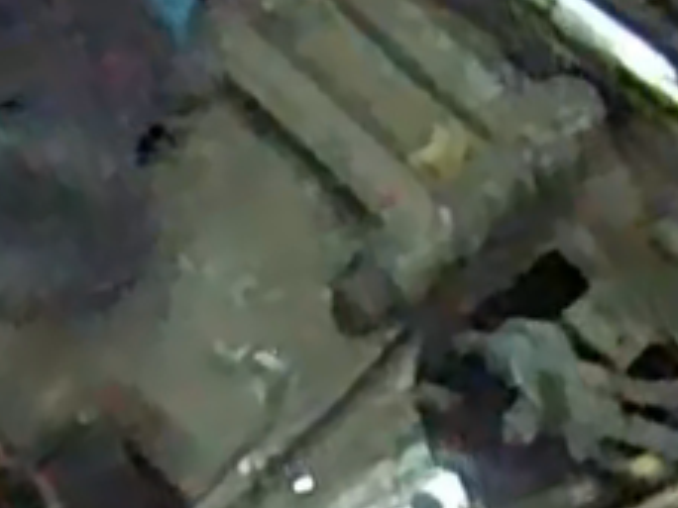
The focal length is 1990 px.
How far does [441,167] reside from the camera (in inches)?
22.51

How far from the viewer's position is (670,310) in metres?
0.609

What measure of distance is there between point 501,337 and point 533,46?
0.101 m

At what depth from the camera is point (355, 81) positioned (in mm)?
574

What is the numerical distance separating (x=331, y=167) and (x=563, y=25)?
0.253 ft

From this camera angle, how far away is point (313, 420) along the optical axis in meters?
0.555

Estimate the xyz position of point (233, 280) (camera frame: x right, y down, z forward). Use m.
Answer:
(-0.030, 0.008, 0.572)

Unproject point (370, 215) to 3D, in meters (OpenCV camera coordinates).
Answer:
(0.009, -0.011, 0.558)

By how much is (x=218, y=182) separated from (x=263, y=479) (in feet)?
0.283

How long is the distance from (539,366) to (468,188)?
0.081 m

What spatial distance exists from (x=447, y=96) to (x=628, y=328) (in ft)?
0.326

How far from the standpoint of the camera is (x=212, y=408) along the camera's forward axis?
566 millimetres

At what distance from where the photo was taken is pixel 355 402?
0.569 meters

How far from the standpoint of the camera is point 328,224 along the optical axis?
567mm

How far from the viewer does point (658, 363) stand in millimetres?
613

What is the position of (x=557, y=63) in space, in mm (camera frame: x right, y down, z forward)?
(64, -56, 579)

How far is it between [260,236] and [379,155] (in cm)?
4.1

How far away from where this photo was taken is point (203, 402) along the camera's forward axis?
0.567m
